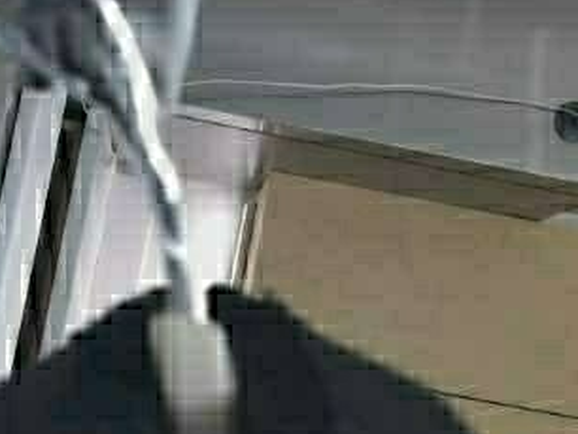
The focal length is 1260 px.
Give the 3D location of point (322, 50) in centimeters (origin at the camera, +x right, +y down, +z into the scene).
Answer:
(5.6, -29.0, 220.7)

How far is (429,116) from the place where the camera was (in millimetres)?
2214

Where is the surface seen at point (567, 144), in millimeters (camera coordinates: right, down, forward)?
(486, -126, 2233)

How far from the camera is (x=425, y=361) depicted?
257.7 centimetres

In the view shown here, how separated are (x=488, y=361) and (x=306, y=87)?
0.768 meters

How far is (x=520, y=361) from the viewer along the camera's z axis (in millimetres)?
2618

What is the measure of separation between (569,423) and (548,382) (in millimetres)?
96

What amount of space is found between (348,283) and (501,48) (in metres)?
0.619

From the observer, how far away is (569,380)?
103.31 inches

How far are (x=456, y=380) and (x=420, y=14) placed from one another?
2.592 feet

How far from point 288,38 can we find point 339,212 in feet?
1.742

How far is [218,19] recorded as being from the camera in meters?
2.183

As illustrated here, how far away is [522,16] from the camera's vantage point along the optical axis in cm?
225.4

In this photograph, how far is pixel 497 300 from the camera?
2634 millimetres

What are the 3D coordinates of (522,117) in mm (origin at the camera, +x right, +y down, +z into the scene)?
(406, -173, 2231)

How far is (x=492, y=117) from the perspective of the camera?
7.301 ft

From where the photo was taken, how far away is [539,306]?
264.2 cm
